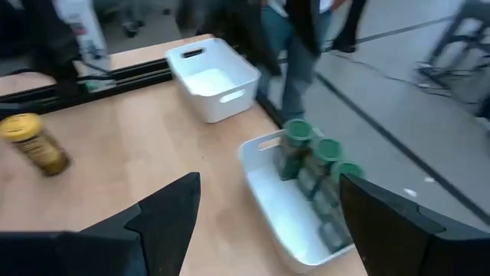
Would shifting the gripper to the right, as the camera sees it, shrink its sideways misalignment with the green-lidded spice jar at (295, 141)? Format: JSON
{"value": "yes"}
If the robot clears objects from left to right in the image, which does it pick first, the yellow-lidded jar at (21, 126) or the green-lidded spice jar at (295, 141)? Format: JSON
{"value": "the yellow-lidded jar"}
